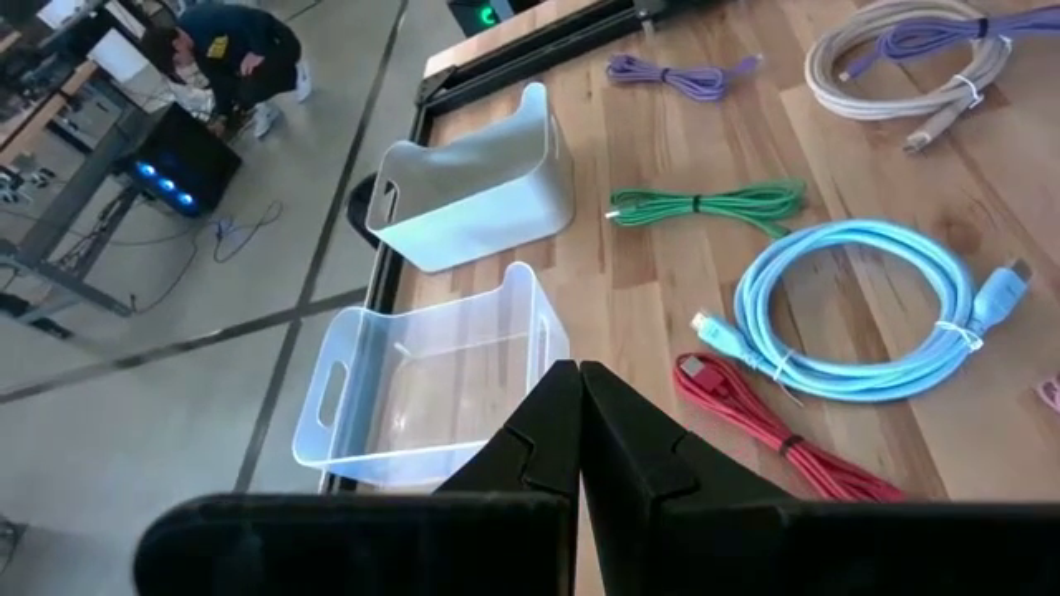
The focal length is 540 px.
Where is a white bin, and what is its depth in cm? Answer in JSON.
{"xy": [439, 365], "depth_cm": 48.8}
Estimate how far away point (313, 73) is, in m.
3.868
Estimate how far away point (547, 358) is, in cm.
37.7
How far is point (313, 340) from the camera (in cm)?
209.3
